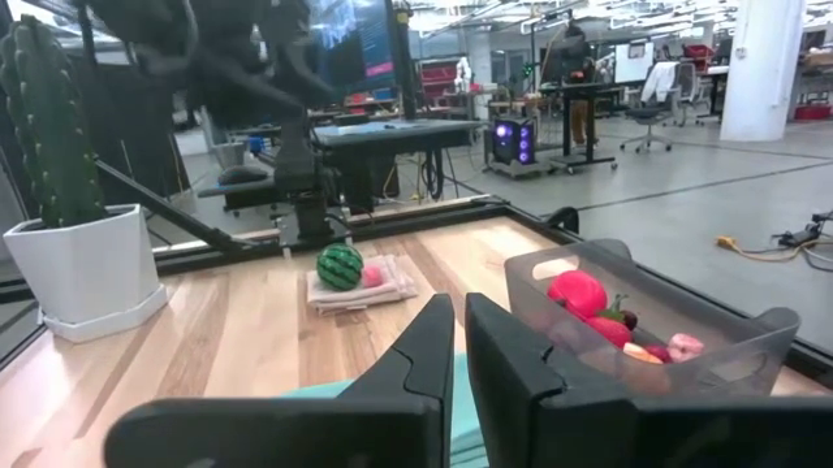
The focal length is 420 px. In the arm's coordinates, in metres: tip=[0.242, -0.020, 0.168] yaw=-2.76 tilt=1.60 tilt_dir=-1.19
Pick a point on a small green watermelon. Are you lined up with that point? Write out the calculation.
Small green watermelon: at (340, 265)
Spot straight below the gripper: below the picture
Gap right in the picture ~ -0.113 m
Gap up in the picture ~ 0.395 m
Picture right, in the arm's axes = (cos(yaw), sin(yaw)) = (cos(-2.76), sin(-2.76)) = (-0.928, -0.372)
Picture up, in the arm's axes = (-sin(yaw), cos(yaw)) = (0.372, -0.928)
Move = gap right * picture right + gap up * picture up = -0.113 * (-0.928, -0.372) + 0.395 * (0.372, -0.928) = (0.252, -0.325) m
Target = tip + move = (0.242, -0.020) + (0.252, -0.325) = (0.494, -0.345) m
Distance to move = sqrt(0.252**2 + (-0.325)**2) = 0.411 m
Lined up (within 0.02 m)? 0.411 >= 0.02, so no
